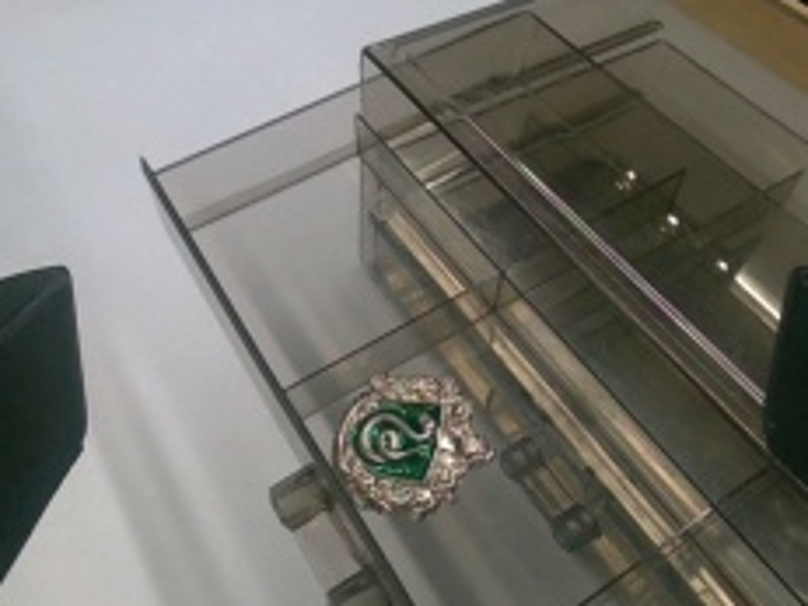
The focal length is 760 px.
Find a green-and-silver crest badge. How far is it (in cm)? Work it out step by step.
Position in the image: (407, 450)
Edges: (361, 396), (452, 488)
Apparent size = √((452 - 361)² + (488 - 396)²) = 129 px
True size ≈ 3.1 cm
Depth = focal length · true size / apparent size = 760 · 3.1 / 129 = 18.3 cm
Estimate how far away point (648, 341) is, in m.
0.174
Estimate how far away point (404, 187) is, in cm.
22.9
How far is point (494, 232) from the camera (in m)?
0.200
